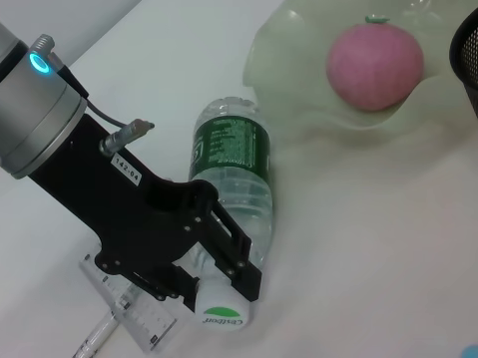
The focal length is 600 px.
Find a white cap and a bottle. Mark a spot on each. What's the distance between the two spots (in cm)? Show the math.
White cap: pixel (222, 308), depth: about 34.9 cm
Bottle: pixel (231, 151), depth: about 42.3 cm
Difference across the image: about 8.8 cm
Depth difference = 42.3 - 34.9 = 7.4 cm
Total distance = sqrt(difference across the image^2 + depth difference^2) = sqrt(8.8^2 + 7.4^2) = 11.5 cm
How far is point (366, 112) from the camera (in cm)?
44.0
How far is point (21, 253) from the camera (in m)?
0.59
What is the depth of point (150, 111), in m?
0.64
